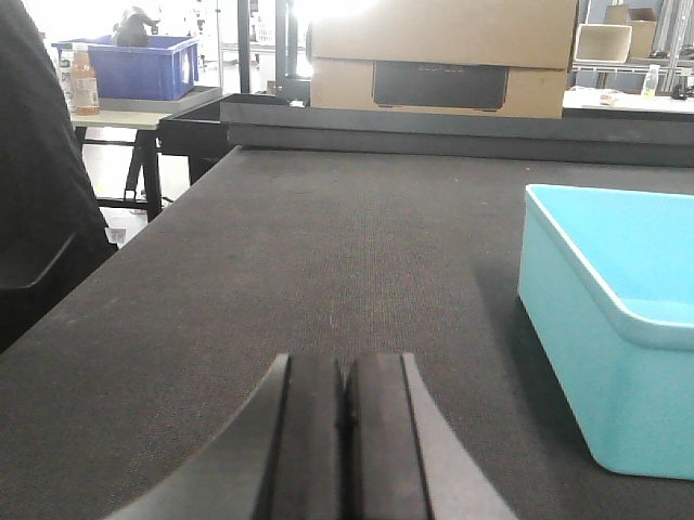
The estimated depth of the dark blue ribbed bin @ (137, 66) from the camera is 60.3 inches.
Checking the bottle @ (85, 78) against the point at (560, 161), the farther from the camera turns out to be the bottle @ (85, 78).
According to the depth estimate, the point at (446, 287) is 20.1 inches from the camera.
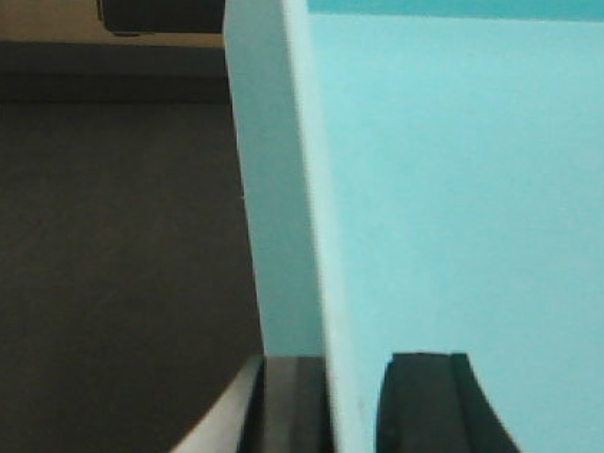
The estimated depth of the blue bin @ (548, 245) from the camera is 9.0 inches.
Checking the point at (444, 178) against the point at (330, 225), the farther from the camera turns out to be the point at (444, 178).
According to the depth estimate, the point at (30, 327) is 25.0 inches from the camera.
